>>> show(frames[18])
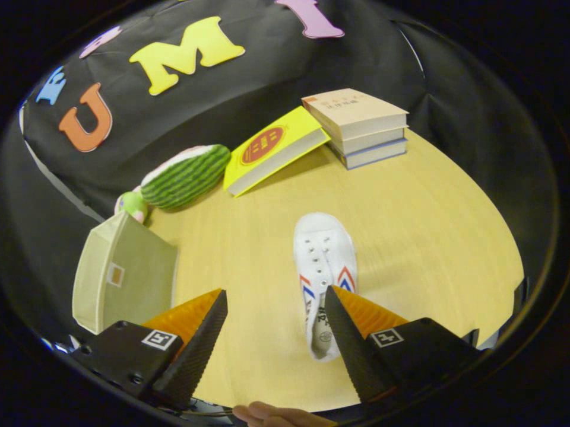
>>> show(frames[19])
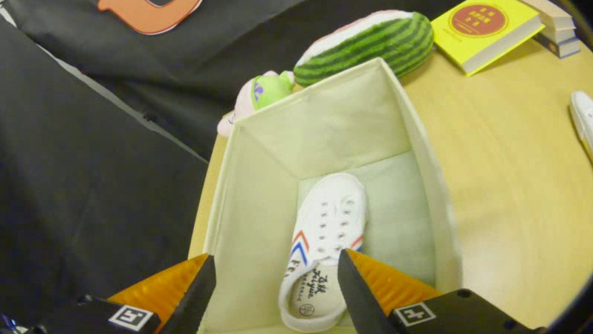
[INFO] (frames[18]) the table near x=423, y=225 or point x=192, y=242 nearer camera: table near x=423, y=225
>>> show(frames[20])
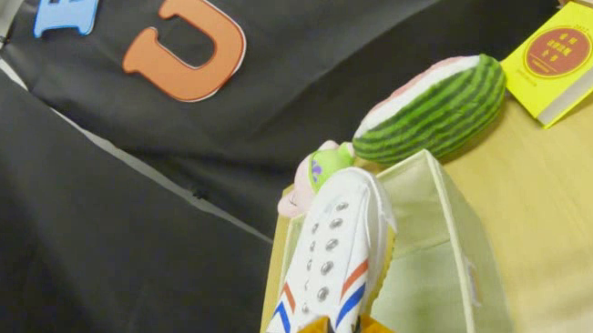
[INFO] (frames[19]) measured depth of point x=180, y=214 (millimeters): 760
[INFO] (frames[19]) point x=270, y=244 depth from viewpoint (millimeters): 262
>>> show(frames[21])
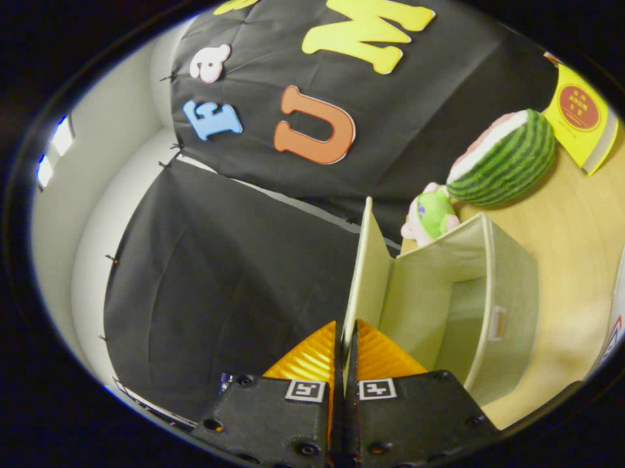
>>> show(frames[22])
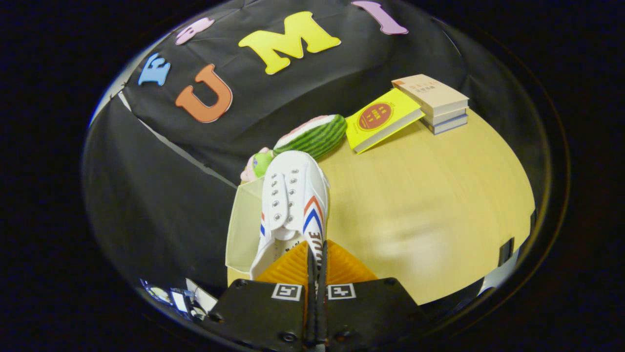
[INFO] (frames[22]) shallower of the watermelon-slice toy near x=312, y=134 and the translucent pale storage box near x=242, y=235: translucent pale storage box
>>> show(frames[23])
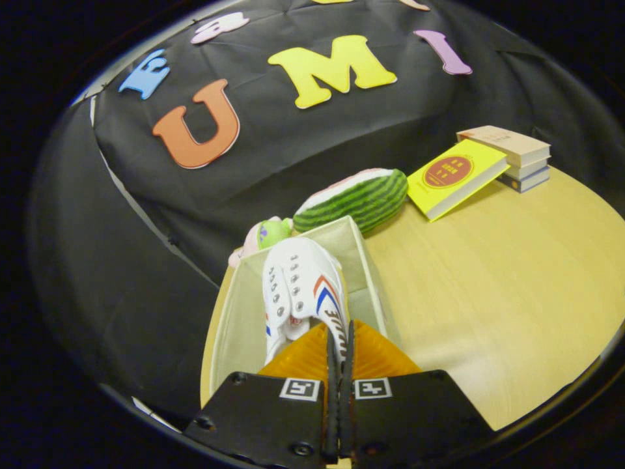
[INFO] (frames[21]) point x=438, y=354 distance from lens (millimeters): 264
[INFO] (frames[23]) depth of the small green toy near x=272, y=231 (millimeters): 503
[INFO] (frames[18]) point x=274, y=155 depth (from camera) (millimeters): 376
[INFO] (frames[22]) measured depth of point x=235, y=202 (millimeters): 392
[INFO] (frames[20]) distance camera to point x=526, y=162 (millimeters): 323
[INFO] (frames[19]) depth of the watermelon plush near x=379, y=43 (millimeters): 321
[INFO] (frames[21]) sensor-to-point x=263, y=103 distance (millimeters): 609
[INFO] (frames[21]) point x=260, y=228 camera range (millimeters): 962
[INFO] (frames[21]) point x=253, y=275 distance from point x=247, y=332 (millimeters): 292
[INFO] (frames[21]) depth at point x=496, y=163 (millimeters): 232
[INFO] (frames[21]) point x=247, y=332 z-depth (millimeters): 752
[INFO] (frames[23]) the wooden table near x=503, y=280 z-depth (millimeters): 228
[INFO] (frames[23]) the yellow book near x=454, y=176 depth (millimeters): 404
